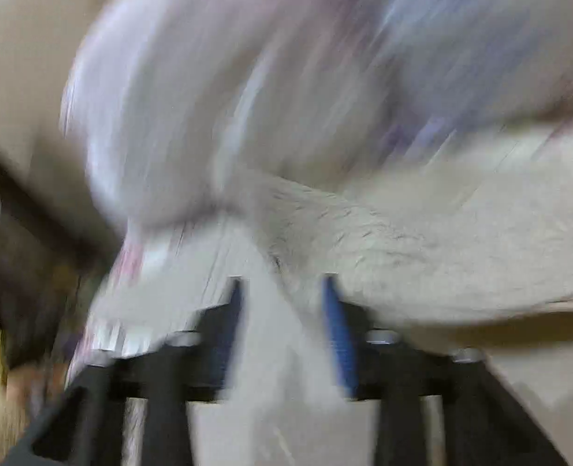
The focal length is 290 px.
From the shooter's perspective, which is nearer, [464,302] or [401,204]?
[464,302]

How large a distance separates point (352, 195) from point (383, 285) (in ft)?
0.354

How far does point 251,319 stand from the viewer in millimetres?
261

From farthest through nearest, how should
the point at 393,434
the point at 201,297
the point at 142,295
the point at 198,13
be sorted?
the point at 142,295 → the point at 201,297 → the point at 198,13 → the point at 393,434

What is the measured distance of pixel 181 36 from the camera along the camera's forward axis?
22.2cm

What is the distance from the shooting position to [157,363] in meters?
0.071

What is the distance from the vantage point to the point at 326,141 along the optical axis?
10.36 inches

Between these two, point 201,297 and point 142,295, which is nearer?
point 201,297

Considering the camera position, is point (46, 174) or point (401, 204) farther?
point (46, 174)

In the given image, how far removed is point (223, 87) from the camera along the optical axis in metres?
0.250

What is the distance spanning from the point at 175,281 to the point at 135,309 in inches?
4.13

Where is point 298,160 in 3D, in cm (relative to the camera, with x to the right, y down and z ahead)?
(1.2, -7.1, 27.9)

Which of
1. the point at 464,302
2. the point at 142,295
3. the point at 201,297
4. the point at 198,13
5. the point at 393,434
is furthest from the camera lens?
the point at 142,295

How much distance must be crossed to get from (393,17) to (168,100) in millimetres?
242

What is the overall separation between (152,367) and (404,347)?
0.072 meters

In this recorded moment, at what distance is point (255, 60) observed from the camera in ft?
0.754

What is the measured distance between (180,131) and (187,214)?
13.4 centimetres

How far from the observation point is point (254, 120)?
0.860 feet

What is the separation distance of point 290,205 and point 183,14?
219 millimetres

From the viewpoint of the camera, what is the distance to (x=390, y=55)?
0.209 metres

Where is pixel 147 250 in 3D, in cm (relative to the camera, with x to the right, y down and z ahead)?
(-26.3, 3.6, 50.1)

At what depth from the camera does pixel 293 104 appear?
24.8 cm

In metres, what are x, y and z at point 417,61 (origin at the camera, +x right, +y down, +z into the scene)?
(0.115, -0.146, 0.198)
